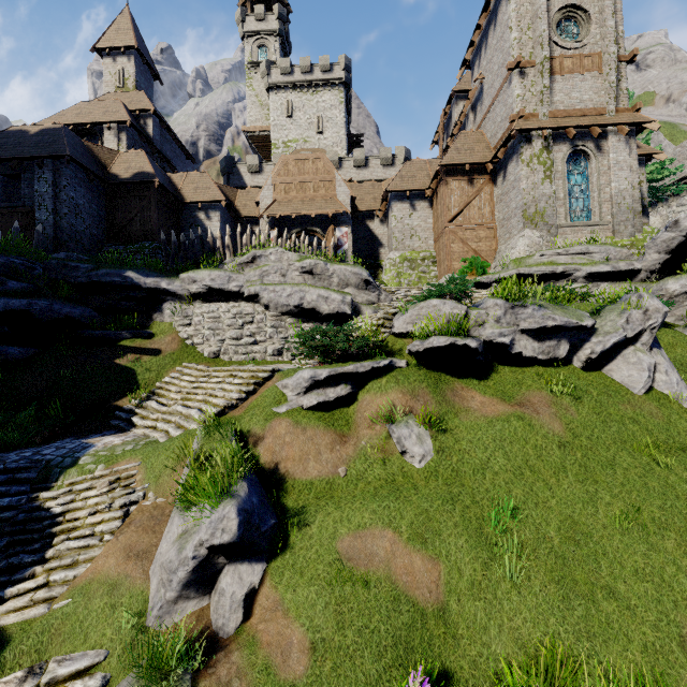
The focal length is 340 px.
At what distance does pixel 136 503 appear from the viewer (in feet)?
24.8

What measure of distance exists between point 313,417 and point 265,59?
5285cm

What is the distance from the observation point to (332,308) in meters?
15.4

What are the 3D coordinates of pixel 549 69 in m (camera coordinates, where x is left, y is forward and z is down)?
(-10.47, 17.50, -13.97)

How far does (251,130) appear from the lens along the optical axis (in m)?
47.1

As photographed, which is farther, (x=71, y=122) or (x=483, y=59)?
(x=71, y=122)

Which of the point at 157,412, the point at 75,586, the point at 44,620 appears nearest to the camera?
the point at 44,620

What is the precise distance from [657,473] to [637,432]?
1.17m

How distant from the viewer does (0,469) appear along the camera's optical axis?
26.4 ft

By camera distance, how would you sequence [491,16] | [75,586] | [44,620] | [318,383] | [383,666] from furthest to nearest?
[491,16] → [318,383] → [75,586] → [44,620] → [383,666]

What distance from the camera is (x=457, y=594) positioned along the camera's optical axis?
5852 mm

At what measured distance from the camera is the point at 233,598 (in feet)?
18.7

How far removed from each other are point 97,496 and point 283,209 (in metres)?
20.2

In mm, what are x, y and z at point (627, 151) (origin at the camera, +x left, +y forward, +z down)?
(-14478, 17516, -9770)

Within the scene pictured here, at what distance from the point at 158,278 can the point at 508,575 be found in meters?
16.0

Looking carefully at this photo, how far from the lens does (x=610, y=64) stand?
17.4 m

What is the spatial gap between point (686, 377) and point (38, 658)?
16201 mm

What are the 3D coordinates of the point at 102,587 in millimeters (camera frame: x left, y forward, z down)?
(4130, 5887, 4185)

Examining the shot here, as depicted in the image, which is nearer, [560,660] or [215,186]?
[560,660]

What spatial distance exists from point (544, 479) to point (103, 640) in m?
8.46

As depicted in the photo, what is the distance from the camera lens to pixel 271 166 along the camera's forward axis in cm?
3909

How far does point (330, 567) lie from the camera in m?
6.09

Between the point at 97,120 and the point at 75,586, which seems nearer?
the point at 75,586
